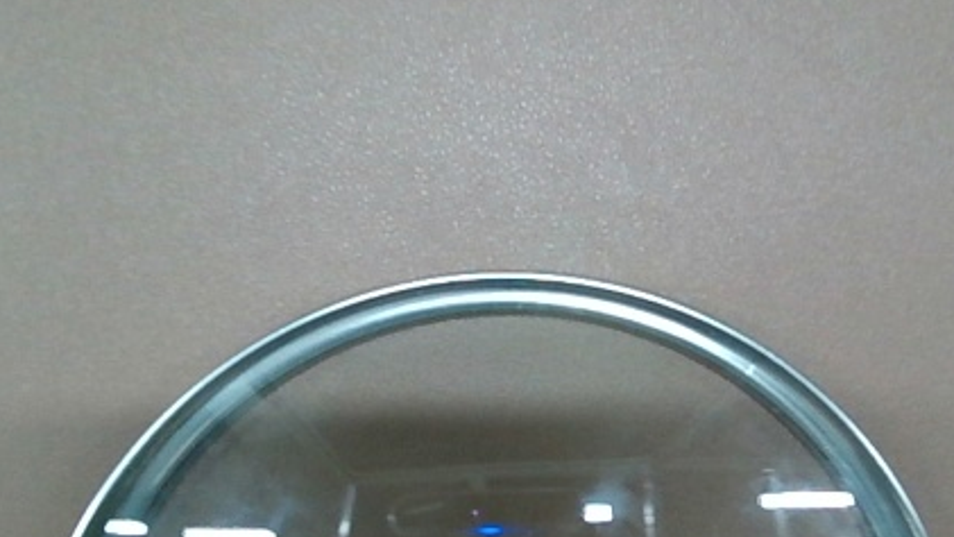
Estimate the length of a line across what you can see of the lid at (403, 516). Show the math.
Real size ≈ 15.1 cm
Edge pixels: (85, 516), (917, 518)
Size in the image = √((917 - 85)² + (518 - 516)²) = 832 px
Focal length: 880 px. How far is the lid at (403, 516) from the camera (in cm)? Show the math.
Depth = focal length · real size / size in the image = 880 · 15.1 / 832 = 16.0 cm
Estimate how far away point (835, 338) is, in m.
0.17
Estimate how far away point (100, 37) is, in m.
0.16
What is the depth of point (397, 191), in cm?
16.3
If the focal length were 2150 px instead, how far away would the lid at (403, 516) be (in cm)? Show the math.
Depth = focal length · real size / size in the image = 2150 · 15.1 / 832 = 39.0 cm
